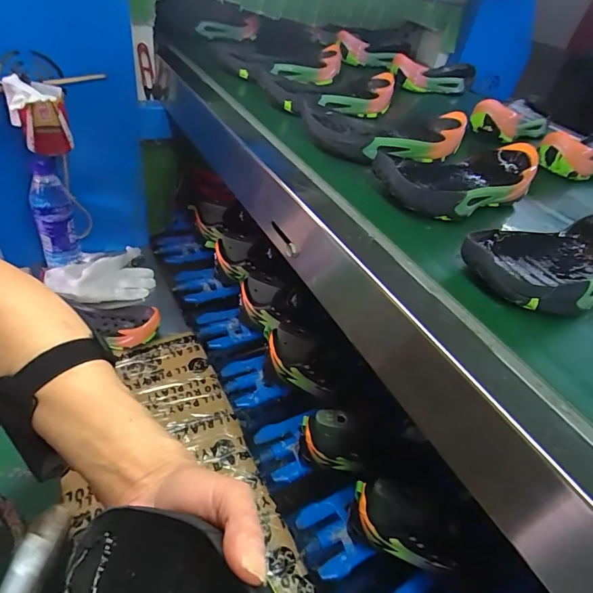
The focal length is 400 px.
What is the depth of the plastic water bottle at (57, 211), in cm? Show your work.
Edge pixels: (35, 155), (66, 264)
Physical size ≈ 20.7 cm
Apparent size = √((66 − 35)² + (264 − 155)²) = 113 px
Depth = focal length × physical size ÷ apparent size = 400 × 20.7 ÷ 113 = 73.3 cm
